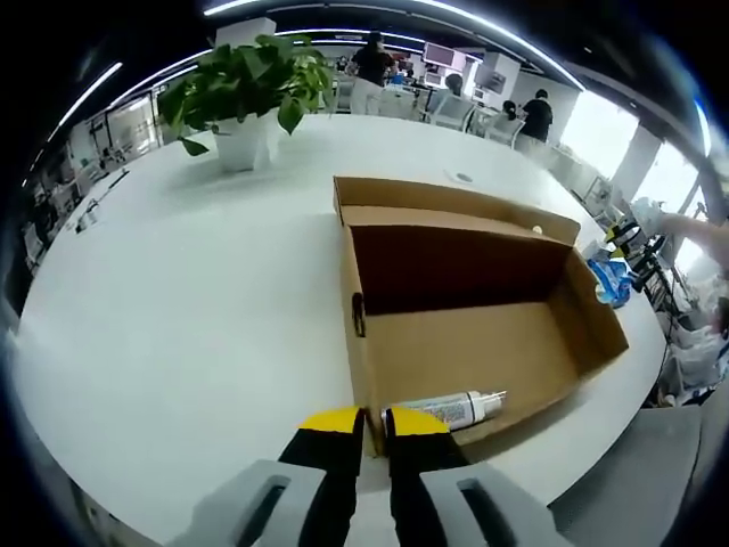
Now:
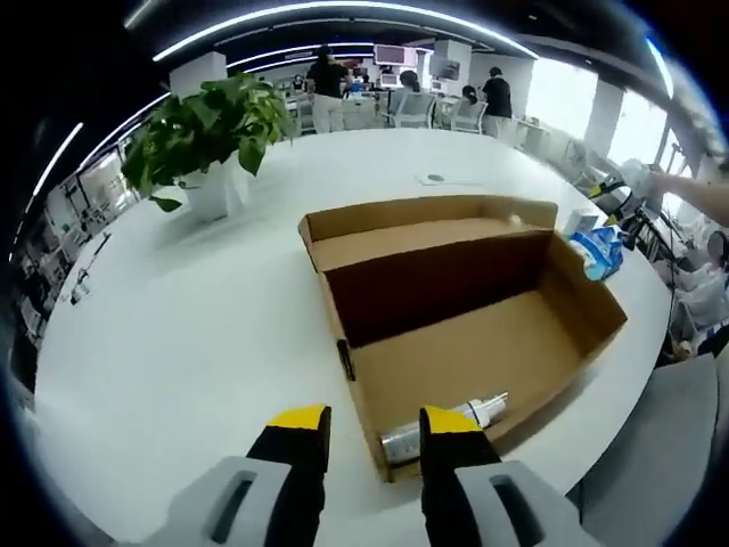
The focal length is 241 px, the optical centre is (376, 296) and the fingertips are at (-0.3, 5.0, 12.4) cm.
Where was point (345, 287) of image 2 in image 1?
[369, 247]
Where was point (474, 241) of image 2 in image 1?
[500, 234]
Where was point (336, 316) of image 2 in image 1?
[356, 270]
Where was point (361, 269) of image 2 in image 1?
[388, 233]
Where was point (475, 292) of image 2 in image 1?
[489, 288]
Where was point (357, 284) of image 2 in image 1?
[381, 247]
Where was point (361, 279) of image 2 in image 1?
[386, 244]
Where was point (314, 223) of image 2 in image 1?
[342, 187]
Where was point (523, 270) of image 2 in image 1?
[537, 280]
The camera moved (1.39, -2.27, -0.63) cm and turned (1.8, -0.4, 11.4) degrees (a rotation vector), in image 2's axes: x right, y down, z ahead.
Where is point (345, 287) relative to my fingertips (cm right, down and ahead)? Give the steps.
In image 1: (369, 247)
Lens distortion: small
Without the rotation = (369, 247) rotated by (-1.8, 0.4, -11.4) degrees = (362, 257)
Shift in y = 257 - 287 = -30 px
Pixels from centre = 257 - 296 = -39 px
Depth = (focal length · move down - pixels from centre · move ahead) / shift = (241 · (-2.27) - (-39) · (-0.63)) / (-30) = (-547.07 - 24.57) / (-30) = -571.64 / (-30) = 19.1 cm
Right of the camera = (x - centre x) · depth / focal length = (345 - 376) · 19.1 / 241 = -2.5 cm
Down from the camera = (y - centre y) · depth / focal length = (287 - 296) · 19.1 / 241 = -0.7 cm
From the fingertips = (right, down, depth) - fingertips = (-2.5, -0.7, 19.1) - (-0.3, 5.0, 12.4) = (-2.2, -5.7, 6.7) cm
Between the fingers? no
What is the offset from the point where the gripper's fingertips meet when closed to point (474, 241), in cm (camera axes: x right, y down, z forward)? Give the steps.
In image 1: (500, 234)
Lens distortion: too large to triangulate
Depth ≈ 21.2 cm
Right of the camera ≈ 9.4 cm
Down from the camera ≈ -5.3 cm
From the fingertips = (right, down, depth) - fingertips = (9.4, -5.3, 21.2) - (-0.3, 5.0, 12.4) = (9.7, -10.3, 8.8) cm
Between the fingers? no
